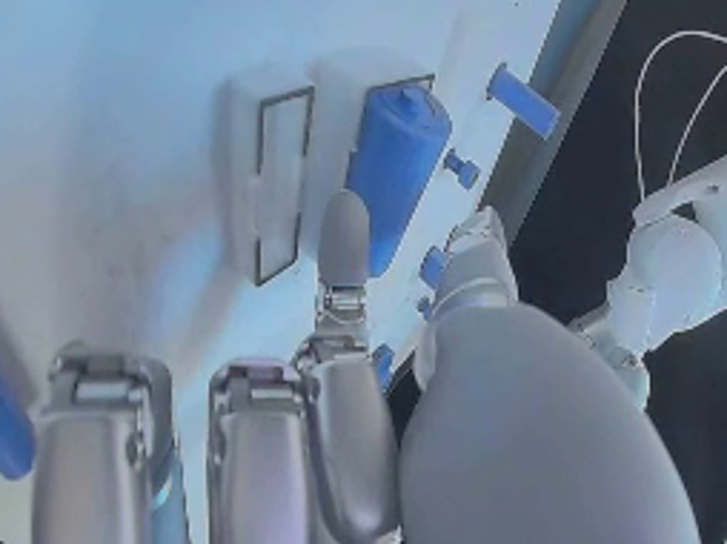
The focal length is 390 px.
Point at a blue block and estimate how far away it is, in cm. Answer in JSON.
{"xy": [393, 161], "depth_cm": 11.8}
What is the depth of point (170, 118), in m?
0.077
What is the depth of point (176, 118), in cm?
7.9
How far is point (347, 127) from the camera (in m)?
0.114
